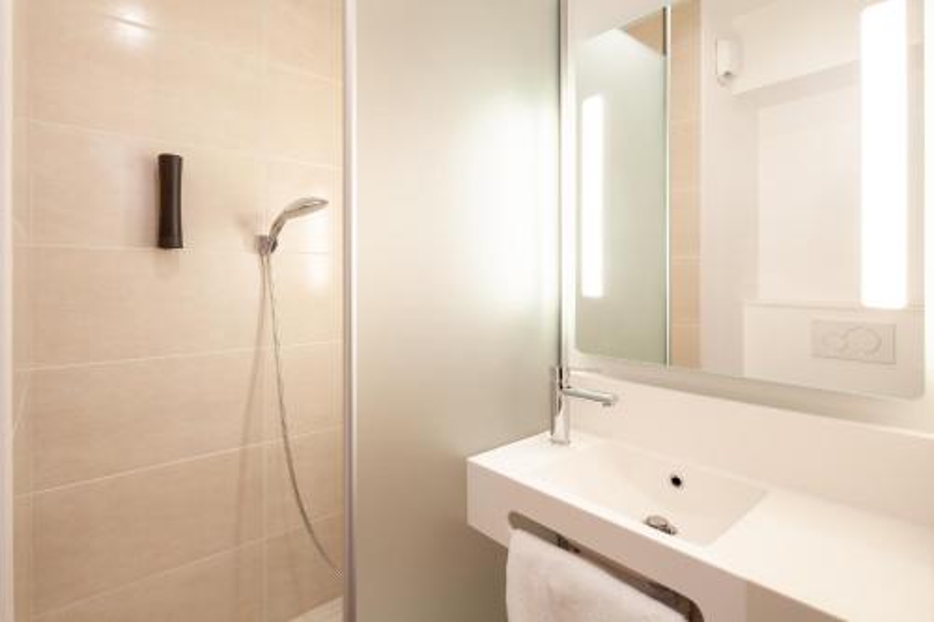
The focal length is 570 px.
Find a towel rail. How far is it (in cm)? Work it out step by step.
Location: (611, 568)
Edges: (510, 514), (703, 615)
Apparent size = sqrt((703 - 510)**2 + (615 - 514)**2) = 218 px
True size ~ 32.9 cm
Distance from the camera = focal length * true size / apparent size = 570 * 32.9 / 218 = 86.0 cm
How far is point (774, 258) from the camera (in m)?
0.932
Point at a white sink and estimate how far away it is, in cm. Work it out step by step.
Location: (650, 488)
Edges: (529, 471), (750, 508)
Apparent size = sqrt((750 - 529)**2 + (508 - 471)**2) = 224 px
True size ~ 39.5 cm
Distance from the camera = focal length * true size / apparent size = 570 * 39.5 / 224 = 100.5 cm
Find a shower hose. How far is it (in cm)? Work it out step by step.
Location: (284, 417)
Edges: (262, 256), (337, 574)
Apparent size = sqrt((337 - 262)**2 + (574 - 256)**2) = 327 px
True size ~ 81.2 cm
Distance from the camera = focal length * true size / apparent size = 570 * 81.2 / 327 = 141.5 cm
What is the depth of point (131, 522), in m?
1.199
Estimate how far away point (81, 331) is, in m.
1.128
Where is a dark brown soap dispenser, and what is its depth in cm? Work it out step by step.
Location: (170, 200)
Edges: (169, 154), (170, 247)
Apparent size = sqrt((170 - 169)**2 + (247 - 154)**2) = 93 px
True size ~ 19.5 cm
Distance from the camera = focal length * true size / apparent size = 570 * 19.5 / 93 = 119.5 cm
